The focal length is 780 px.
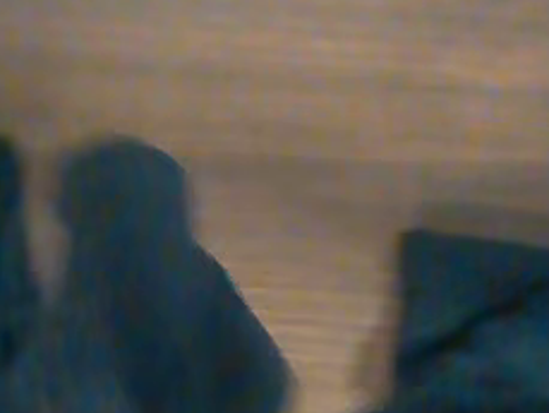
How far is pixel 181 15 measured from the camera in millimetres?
419

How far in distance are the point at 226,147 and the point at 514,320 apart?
0.166 m

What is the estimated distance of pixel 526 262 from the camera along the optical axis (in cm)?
38.8

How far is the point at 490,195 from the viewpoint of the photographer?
1.317 ft

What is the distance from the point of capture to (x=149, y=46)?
1.362 feet

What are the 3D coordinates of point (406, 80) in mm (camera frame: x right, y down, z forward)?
(69, -66, 414)

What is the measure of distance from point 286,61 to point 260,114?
0.032 m

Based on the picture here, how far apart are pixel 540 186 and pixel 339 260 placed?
0.112 m

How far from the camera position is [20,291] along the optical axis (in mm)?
373

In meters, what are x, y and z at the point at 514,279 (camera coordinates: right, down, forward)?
(0.118, 0.036, 0.384)

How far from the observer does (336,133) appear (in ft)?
1.335

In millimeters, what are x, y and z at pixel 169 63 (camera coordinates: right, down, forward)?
(-55, -75, 413)

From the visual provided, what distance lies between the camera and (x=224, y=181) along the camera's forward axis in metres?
0.400

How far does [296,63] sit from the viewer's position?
415mm

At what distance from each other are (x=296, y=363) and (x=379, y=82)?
0.499 feet

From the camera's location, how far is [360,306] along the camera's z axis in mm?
388

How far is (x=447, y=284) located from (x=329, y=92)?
116mm
